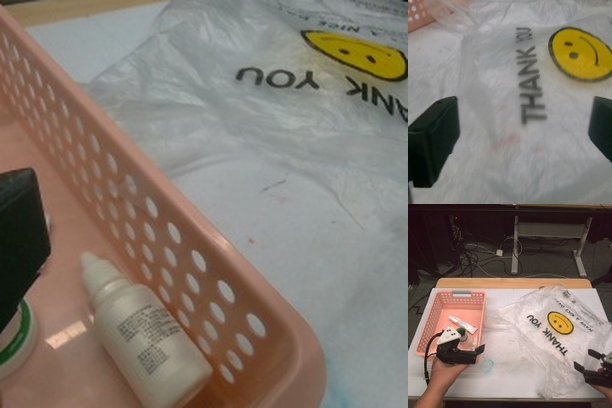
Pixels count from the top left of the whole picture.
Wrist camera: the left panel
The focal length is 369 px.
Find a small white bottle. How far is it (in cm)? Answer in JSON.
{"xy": [143, 336], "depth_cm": 15.1}
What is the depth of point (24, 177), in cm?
7.6
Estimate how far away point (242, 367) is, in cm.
14.0
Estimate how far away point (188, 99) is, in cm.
30.4
